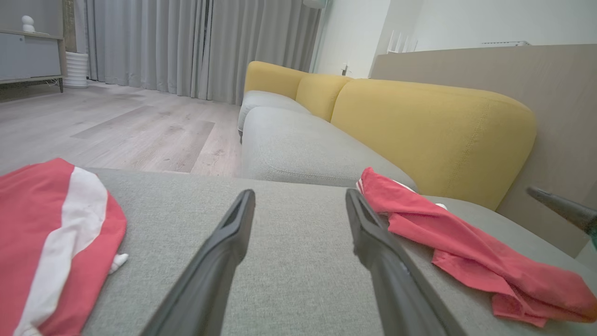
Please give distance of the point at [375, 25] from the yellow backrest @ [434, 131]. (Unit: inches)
58.1 in
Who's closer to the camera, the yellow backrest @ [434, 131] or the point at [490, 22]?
the yellow backrest @ [434, 131]
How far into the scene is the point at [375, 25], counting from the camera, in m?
1.811 m
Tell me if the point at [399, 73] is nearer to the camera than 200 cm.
yes
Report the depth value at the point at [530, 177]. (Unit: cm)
76.7 cm
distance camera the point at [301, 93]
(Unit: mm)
2517 mm
